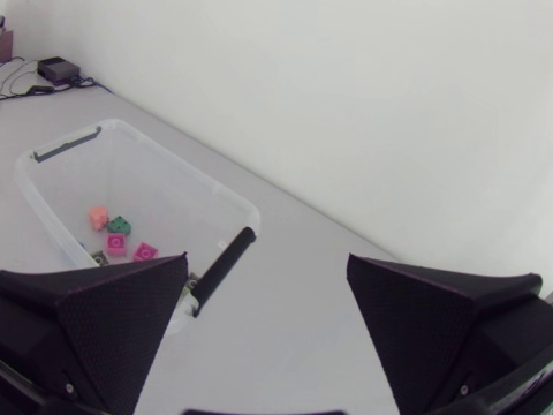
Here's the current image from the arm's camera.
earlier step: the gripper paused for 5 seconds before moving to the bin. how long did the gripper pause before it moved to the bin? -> it paused for 5 seconds.
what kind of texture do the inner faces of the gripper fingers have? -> they're covered in a fine, dotted or mesh-like texture.
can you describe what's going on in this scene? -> a clear plastic bin with dark handles sits on a pale surface next to a white wall, with a few small colourful bricks inside it. two dark gripper fingers reach in from the bottom of the view, and there's a small dark box with some cables in the far corner.
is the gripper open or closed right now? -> it's open.
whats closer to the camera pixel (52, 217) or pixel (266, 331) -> Pixel (52, 217)
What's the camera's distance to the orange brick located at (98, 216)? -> 37 centimeters
